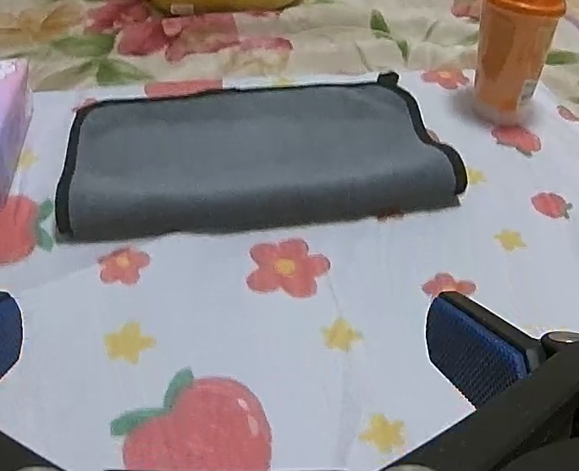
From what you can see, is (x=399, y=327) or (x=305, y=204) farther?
(x=305, y=204)

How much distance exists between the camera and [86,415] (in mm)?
318

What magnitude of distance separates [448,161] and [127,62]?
1.281 ft

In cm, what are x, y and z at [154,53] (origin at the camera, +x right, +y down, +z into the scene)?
(-15.2, -20.4, 67.9)

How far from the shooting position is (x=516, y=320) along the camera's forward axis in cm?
38.4

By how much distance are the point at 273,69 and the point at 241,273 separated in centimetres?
33.4

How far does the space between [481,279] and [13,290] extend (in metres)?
0.31

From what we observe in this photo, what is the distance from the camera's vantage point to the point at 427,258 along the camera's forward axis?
426 mm

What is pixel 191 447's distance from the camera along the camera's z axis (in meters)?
0.31

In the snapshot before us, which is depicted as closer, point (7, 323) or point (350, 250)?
point (7, 323)

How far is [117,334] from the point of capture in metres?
0.36

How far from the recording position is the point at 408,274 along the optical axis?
1.359 ft

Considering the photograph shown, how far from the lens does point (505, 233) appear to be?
0.45 meters

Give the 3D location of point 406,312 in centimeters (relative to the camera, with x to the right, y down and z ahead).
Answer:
(7.3, 4.9, 38.9)

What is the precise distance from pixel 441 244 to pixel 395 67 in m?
0.30

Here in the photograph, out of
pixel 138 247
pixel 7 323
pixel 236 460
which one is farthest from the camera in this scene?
pixel 138 247

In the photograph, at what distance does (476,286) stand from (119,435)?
242 millimetres

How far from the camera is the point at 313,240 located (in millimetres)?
438

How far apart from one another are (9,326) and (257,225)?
31.8cm

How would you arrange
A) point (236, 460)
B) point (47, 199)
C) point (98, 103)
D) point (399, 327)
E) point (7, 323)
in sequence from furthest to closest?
point (98, 103) → point (47, 199) → point (399, 327) → point (236, 460) → point (7, 323)

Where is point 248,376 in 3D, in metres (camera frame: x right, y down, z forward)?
(-0.022, 0.079, 0.347)

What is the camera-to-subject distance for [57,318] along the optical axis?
1.208 feet

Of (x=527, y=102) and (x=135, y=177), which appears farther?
(x=527, y=102)
